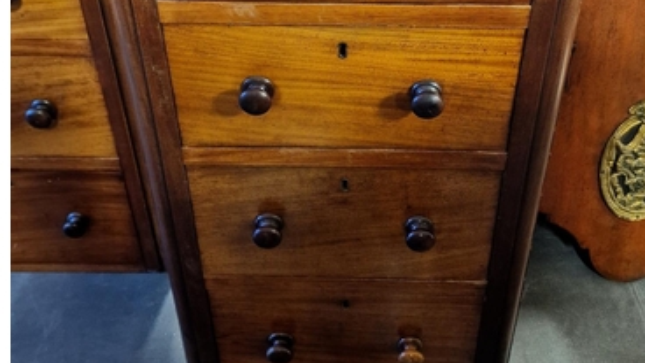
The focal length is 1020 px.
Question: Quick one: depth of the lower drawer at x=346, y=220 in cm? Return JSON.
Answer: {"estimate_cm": 111.7}

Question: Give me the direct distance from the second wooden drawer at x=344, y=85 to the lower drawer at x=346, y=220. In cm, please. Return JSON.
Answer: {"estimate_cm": 18.3}

